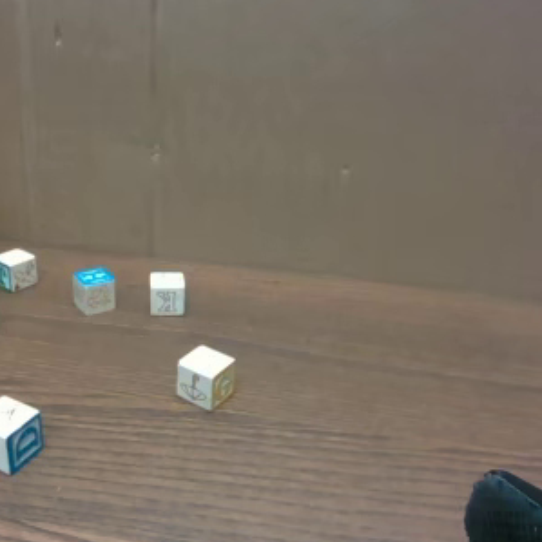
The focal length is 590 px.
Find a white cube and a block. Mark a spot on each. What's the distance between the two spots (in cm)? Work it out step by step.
White cube: at (203, 367), depth: about 40.6 cm
Block: at (6, 430), depth: about 34.1 cm
Difference in the image plane: about 12.0 cm
Depth difference = 40.6 - 34.1 = 6.5 cm
Distance = sqrt(difference in the image plane^2 + depth difference^2) = sqrt(12.0^2 + 6.5^2) = 13.6 cm
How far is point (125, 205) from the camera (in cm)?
64.0
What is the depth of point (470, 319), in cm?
54.1
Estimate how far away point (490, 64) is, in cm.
51.5
